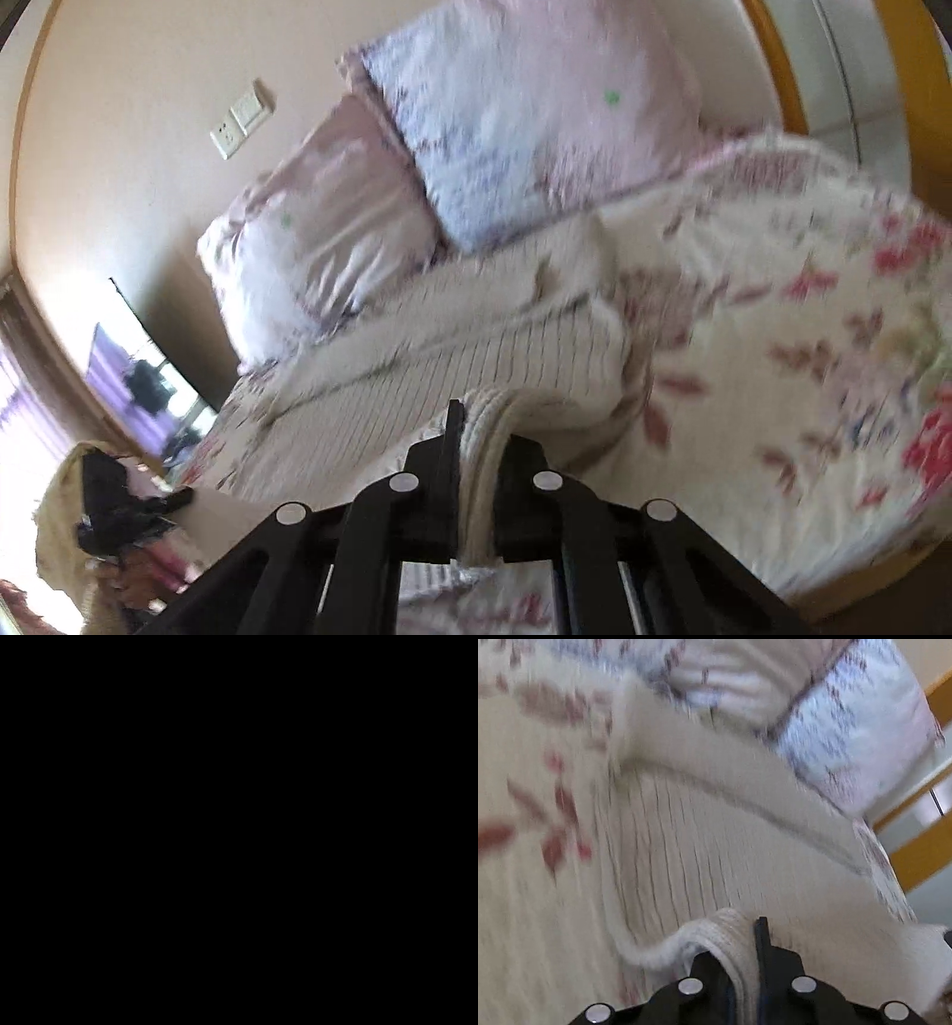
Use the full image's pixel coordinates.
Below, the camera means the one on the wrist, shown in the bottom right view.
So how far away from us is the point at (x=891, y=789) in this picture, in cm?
66.8 cm
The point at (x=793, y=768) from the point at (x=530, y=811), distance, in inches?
20.4 in
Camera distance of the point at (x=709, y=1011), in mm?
69 mm
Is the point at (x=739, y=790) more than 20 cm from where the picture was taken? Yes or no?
Yes
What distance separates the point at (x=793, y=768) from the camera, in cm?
58.4 cm
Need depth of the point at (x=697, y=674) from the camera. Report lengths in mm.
374 mm
